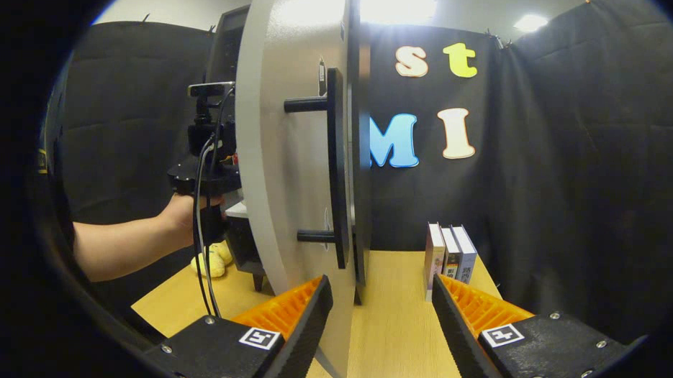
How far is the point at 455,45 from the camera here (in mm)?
973

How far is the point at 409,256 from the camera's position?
80.0 cm

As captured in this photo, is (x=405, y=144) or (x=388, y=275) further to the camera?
(x=405, y=144)

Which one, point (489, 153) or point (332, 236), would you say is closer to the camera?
point (332, 236)

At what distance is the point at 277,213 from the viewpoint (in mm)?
121

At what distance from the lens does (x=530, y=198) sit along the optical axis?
0.734 m

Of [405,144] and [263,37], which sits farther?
[405,144]

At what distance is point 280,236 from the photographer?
0.401 ft

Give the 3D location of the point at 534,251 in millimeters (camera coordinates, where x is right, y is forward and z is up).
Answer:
(820, 684, -333)

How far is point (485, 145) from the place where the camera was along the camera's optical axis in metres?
0.967

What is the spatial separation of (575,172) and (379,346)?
3.065 ft

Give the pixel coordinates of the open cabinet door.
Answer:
[293, 199]

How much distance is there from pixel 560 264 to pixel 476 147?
2.507 feet

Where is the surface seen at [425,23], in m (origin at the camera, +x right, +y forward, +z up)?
(0.493, 1.012, 1.184)

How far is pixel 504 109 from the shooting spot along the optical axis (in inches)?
34.63

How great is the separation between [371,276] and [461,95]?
3.533 ft

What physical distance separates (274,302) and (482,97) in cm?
132.4

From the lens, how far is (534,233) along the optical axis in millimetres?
697
